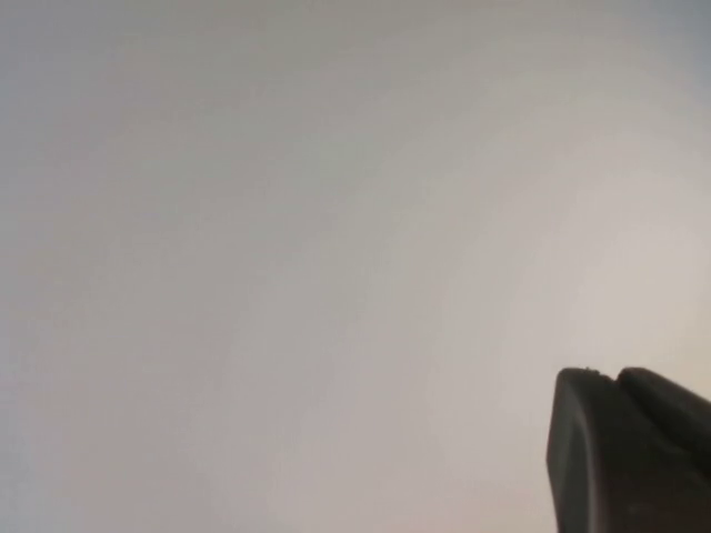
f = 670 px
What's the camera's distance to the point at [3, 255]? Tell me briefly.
The distance between the lens and the point at [3, 255] is 56.8 cm.

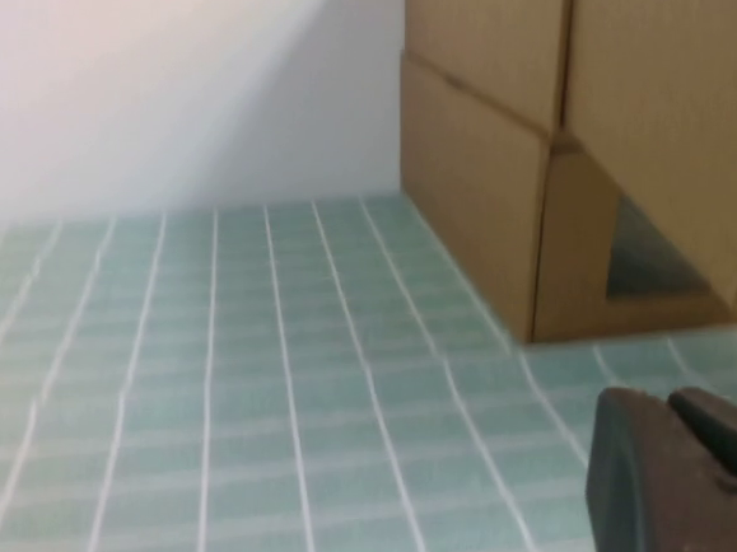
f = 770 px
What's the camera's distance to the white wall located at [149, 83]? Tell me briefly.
The distance between the lens and the white wall located at [149, 83] is 67.1 cm.

